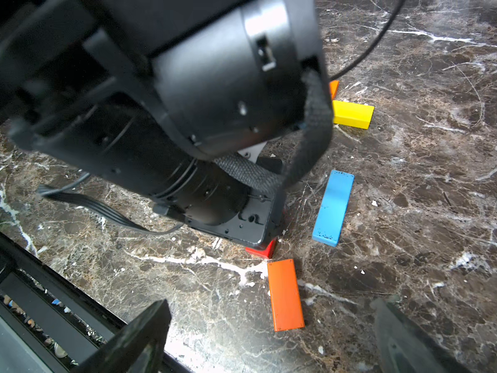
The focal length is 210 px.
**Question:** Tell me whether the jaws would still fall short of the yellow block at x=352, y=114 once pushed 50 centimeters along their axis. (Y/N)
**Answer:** N

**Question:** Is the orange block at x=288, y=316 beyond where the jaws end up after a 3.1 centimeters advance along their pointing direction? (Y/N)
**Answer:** Y

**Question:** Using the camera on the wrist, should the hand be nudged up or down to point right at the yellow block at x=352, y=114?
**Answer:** up

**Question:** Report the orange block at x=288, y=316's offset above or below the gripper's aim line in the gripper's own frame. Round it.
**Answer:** 10 centimeters down

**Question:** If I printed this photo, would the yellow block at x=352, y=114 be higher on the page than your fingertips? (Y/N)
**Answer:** Y

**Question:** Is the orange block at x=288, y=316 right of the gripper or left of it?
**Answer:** right

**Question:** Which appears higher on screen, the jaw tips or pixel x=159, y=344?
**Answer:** the jaw tips

